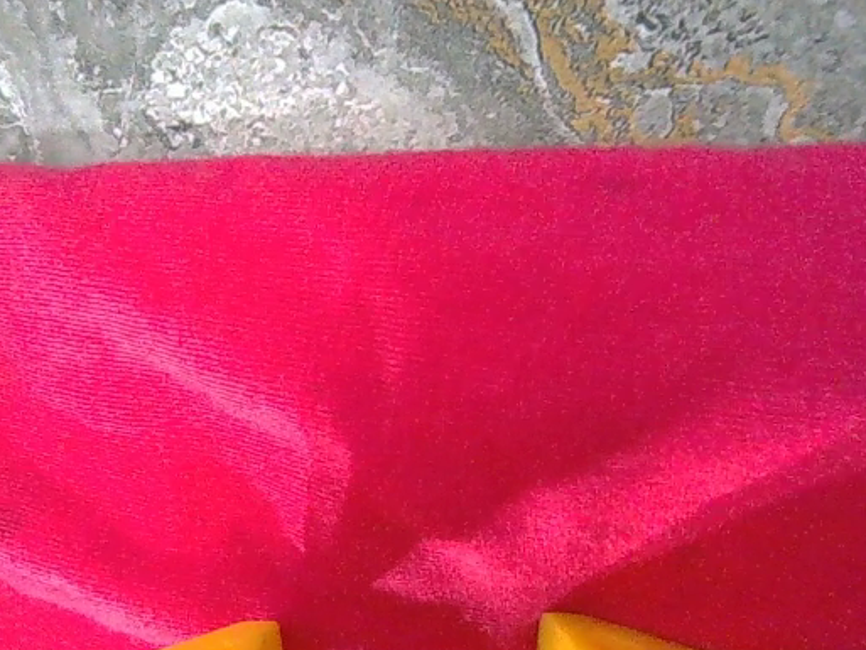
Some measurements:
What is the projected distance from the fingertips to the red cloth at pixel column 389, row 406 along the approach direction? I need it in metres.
0.008 metres
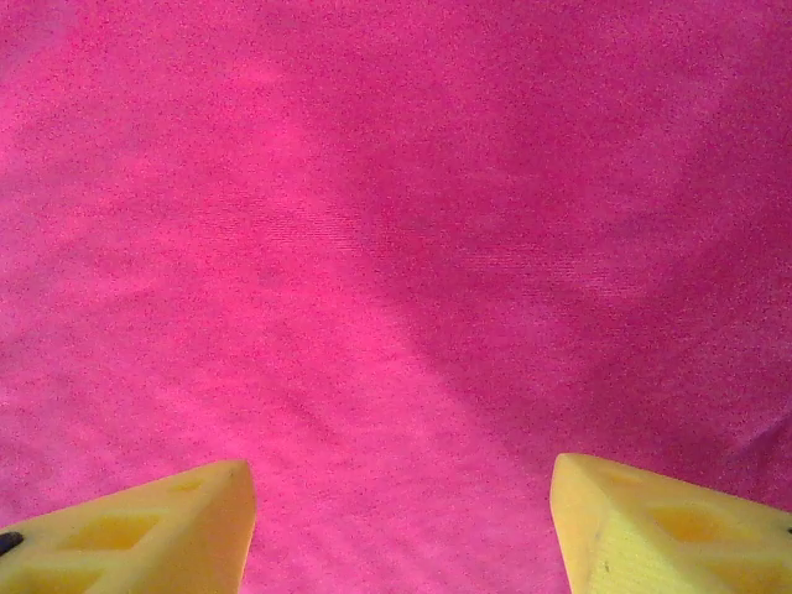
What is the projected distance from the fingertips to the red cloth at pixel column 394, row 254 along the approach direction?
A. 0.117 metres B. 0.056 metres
B.
